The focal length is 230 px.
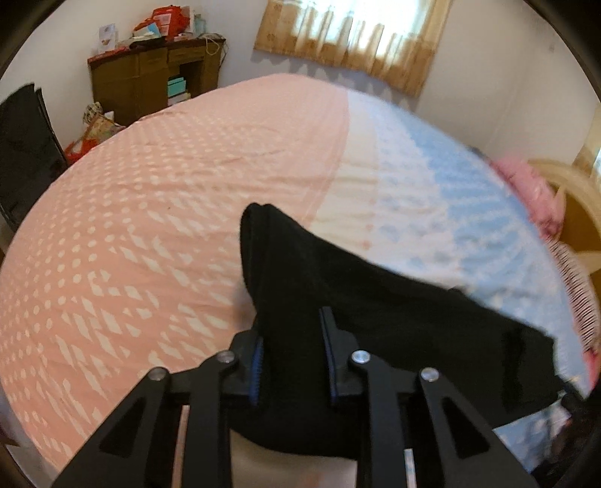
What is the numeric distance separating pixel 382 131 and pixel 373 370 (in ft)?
2.163

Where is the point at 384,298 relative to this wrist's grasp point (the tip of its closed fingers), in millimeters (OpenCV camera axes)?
(69, -3, 30)

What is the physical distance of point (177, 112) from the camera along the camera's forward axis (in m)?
0.357

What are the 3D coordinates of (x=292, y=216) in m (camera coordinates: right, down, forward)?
(-0.001, -0.041, 0.229)

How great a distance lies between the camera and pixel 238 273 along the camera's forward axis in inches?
6.68

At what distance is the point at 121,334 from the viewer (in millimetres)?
114

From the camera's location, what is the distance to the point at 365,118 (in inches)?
23.31

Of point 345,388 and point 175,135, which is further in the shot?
point 175,135

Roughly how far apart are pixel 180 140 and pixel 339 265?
0.949ft

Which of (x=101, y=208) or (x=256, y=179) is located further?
(x=256, y=179)

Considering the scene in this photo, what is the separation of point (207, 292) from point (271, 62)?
2271mm

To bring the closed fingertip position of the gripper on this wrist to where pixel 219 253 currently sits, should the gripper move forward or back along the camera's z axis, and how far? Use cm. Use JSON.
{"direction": "forward", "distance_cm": 4.5}

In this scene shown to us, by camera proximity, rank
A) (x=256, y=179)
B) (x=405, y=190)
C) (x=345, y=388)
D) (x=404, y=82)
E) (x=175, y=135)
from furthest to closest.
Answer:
1. (x=404, y=82)
2. (x=405, y=190)
3. (x=175, y=135)
4. (x=256, y=179)
5. (x=345, y=388)

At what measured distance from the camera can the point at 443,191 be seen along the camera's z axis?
399 mm

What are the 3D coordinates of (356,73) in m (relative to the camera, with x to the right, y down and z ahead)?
(0.554, -1.601, 1.474)

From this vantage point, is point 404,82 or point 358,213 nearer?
point 358,213

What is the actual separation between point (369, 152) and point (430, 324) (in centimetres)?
36.1

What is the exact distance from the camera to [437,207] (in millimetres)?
342

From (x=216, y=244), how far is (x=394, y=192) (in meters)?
0.282

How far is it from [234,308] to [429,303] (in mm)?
160

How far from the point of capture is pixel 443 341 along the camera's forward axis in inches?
5.99

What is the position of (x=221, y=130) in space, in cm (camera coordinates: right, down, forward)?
(-11.6, -20.7, 32.2)

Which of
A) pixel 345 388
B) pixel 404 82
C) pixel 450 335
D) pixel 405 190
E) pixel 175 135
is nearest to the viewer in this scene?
pixel 345 388

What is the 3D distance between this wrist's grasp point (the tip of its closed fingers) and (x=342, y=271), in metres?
0.052

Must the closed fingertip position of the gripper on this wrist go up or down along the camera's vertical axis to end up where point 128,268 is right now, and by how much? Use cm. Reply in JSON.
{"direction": "up", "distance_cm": 2.5}

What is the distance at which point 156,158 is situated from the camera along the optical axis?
0.780ft

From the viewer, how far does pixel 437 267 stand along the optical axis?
0.800 ft
